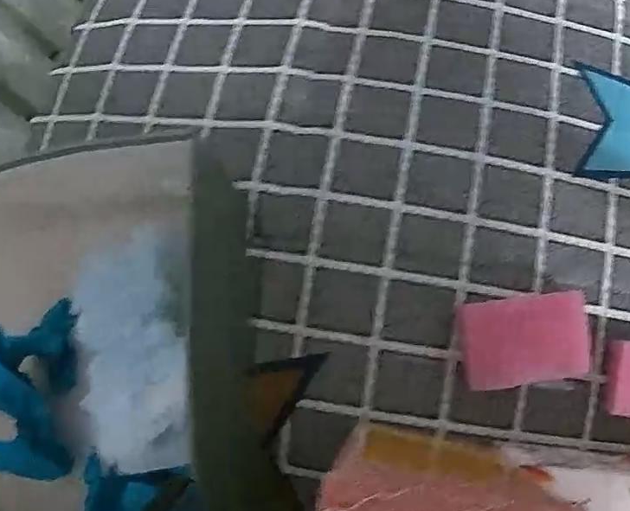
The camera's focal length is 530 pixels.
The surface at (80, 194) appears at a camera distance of 28.1 cm.
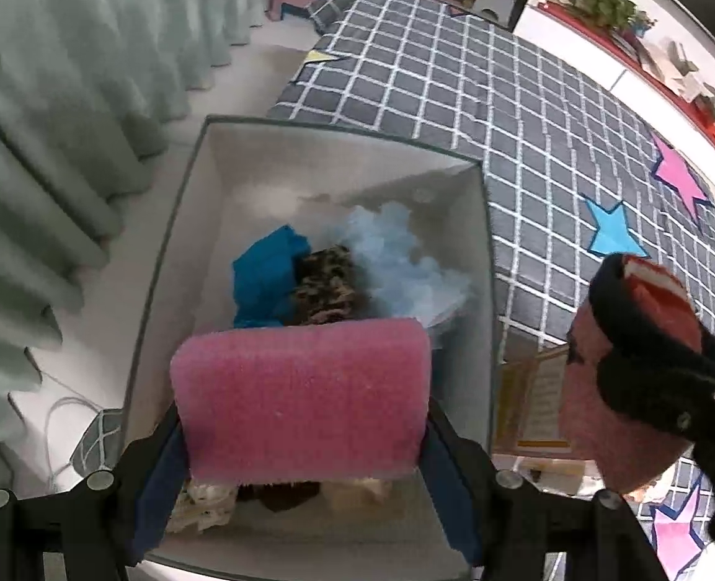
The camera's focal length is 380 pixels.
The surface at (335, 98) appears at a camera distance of 38.0 cm.
